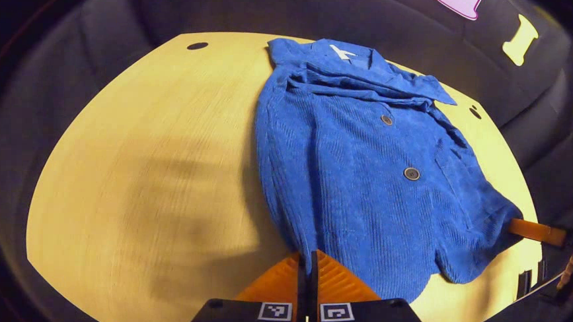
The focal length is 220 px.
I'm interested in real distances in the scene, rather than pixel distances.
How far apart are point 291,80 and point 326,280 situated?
0.33 meters

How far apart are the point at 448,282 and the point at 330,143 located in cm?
25.9

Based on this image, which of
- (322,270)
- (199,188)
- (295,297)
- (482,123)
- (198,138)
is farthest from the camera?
(482,123)

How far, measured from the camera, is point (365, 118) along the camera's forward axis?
12.04 inches

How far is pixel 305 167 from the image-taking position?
0.23m

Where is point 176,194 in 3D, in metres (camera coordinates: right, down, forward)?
(-0.118, 0.037, 0.200)

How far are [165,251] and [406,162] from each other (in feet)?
1.02

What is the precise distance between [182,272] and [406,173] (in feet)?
0.94

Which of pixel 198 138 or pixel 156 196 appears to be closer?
pixel 156 196

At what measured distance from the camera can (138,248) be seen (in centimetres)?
15.5

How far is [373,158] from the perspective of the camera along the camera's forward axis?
259mm

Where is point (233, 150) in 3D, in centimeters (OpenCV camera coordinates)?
(-6.2, -1.4, 24.4)

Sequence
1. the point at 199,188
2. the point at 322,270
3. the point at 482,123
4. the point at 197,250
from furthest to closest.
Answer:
the point at 482,123 > the point at 199,188 > the point at 197,250 > the point at 322,270

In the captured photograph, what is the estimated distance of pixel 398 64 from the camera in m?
0.55

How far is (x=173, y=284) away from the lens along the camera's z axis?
141 millimetres

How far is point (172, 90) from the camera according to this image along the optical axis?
1.020 ft

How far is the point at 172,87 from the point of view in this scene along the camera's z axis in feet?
1.04

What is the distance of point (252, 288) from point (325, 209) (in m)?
0.12

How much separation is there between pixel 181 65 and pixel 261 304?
48.2cm

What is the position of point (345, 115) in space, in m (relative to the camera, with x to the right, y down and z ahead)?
(0.085, -0.079, 0.298)

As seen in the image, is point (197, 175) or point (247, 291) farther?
point (197, 175)

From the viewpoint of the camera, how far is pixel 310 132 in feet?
0.89

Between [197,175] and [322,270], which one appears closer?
[322,270]
